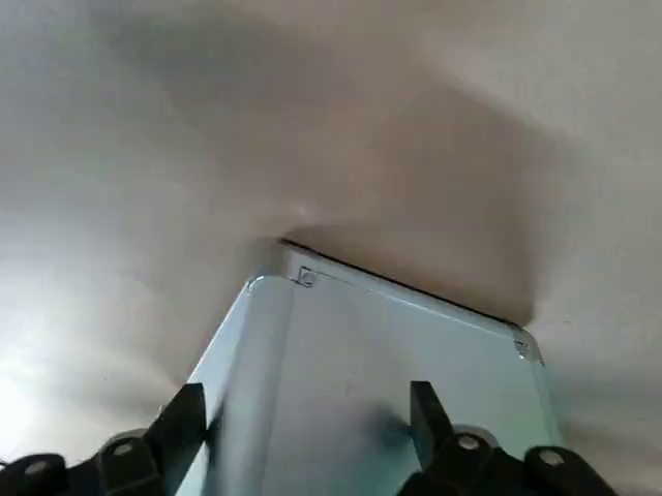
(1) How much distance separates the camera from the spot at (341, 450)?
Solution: From the viewpoint of this photo, the spot at (341, 450) is 132 mm away.
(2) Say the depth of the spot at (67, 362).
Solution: The camera is separated from the spot at (67, 362) by 316 mm.
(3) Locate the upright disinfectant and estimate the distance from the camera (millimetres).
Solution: I can't see the upright disinfectant here.
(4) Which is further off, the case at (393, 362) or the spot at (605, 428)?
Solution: Of the case at (393, 362) and the spot at (605, 428), the more distant from the viewpoint is the spot at (605, 428).
